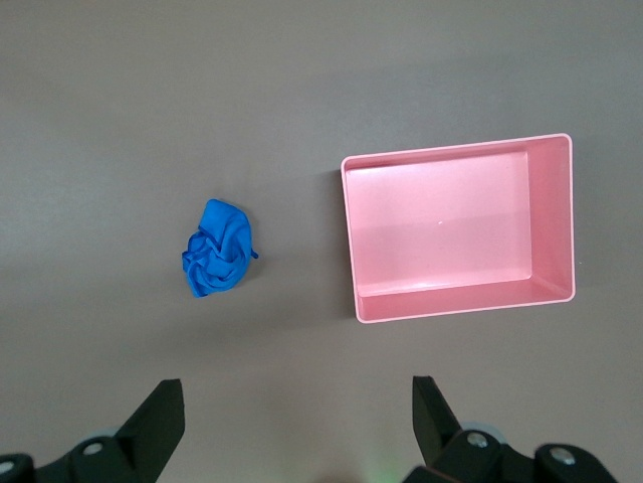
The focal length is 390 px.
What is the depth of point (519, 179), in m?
0.632
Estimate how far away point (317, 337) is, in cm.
67.5
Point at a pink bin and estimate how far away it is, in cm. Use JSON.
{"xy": [460, 228], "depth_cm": 64.2}
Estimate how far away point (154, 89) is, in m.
0.616
